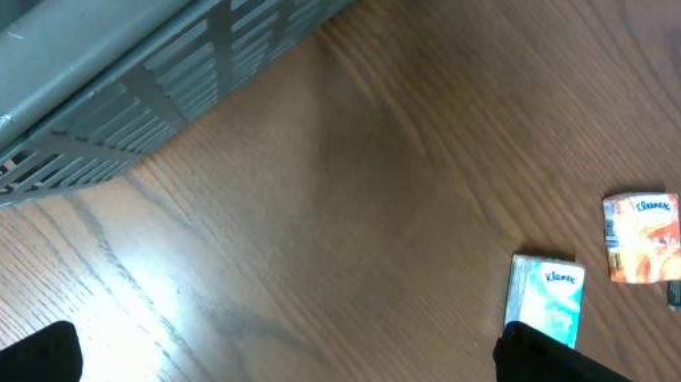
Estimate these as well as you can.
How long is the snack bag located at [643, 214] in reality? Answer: 7.4 centimeters.
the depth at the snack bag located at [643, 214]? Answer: 35.4 centimeters, roughly.
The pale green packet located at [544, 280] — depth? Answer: Depth: 34.4 centimeters.
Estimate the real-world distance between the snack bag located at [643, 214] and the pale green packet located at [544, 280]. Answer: It comes to 10.4 centimeters.
